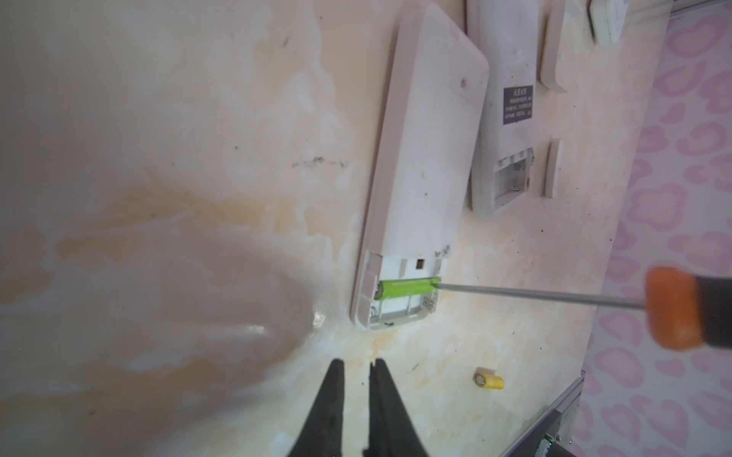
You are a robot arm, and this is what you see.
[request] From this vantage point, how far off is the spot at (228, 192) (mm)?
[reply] 80 mm, roughly.
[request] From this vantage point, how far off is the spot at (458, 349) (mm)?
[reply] 186 mm, roughly.
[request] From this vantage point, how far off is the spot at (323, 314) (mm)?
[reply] 109 mm, roughly.
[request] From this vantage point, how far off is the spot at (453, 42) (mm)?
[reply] 106 mm, roughly.
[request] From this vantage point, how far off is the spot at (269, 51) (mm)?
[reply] 80 mm, roughly.
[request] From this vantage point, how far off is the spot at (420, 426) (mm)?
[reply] 172 mm, roughly.
